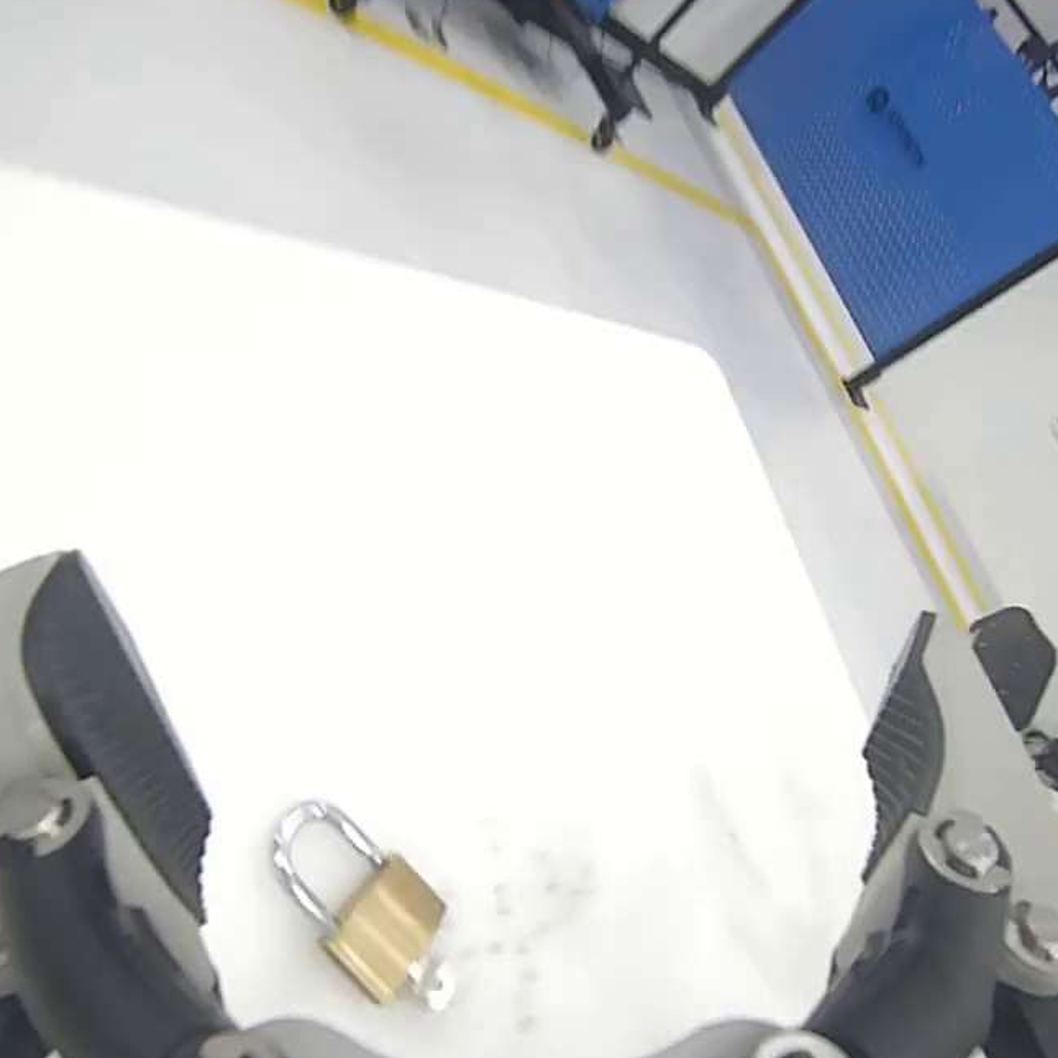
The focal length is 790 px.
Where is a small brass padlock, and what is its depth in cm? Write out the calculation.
Position in the image: (384, 935)
Edges: (279, 820), (450, 991)
Size in pixels = √((450 − 279)² + (991 − 820)²) = 242 px
Actual size ≈ 9.9 cm
Depth = focal length × actual size ÷ size in pixels = 790 × 9.9 ÷ 242 = 32.3 cm
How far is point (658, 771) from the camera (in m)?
0.452
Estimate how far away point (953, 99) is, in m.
2.644
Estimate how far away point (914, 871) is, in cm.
8.1
